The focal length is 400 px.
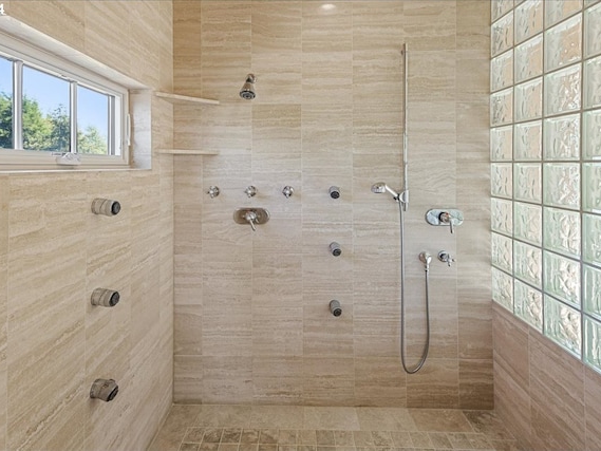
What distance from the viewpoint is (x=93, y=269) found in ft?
4.98

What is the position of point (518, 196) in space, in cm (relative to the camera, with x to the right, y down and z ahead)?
(112, -15, 209)

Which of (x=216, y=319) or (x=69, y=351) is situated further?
(x=216, y=319)

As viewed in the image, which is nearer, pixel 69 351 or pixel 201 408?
pixel 69 351

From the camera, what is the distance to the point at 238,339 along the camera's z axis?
2429 mm

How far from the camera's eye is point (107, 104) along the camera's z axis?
197 cm

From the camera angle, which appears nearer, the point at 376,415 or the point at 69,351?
the point at 69,351

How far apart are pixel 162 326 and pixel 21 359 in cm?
114

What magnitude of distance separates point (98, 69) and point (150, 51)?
474 millimetres

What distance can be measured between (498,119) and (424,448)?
1793 millimetres

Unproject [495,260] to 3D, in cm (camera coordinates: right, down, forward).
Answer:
(112, 20, 234)

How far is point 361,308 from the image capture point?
94.4 inches

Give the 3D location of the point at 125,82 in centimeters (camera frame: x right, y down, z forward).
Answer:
(-85, -69, 195)

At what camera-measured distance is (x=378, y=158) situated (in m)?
2.36

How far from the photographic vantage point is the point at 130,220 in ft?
6.04

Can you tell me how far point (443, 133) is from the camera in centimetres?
234

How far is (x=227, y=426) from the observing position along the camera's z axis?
2224mm

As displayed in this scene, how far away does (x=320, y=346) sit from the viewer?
2.42 meters

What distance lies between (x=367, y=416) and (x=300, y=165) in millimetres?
1501

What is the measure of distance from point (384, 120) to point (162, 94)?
4.10 feet

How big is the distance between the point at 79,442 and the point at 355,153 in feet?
6.17
